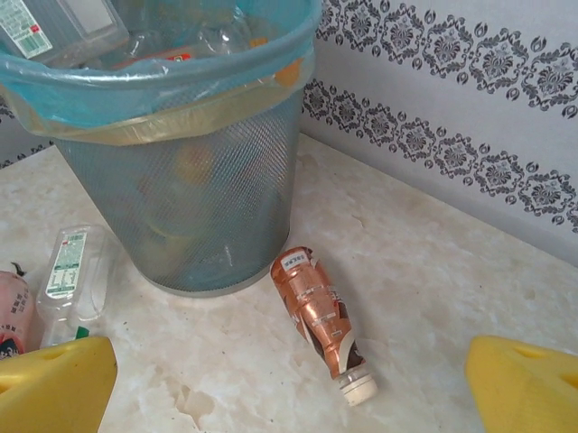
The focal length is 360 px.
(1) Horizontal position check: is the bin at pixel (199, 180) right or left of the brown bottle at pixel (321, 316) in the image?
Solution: Left
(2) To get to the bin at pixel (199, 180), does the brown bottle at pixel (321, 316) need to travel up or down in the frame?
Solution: Up
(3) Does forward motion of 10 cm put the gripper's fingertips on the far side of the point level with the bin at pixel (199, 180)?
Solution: No
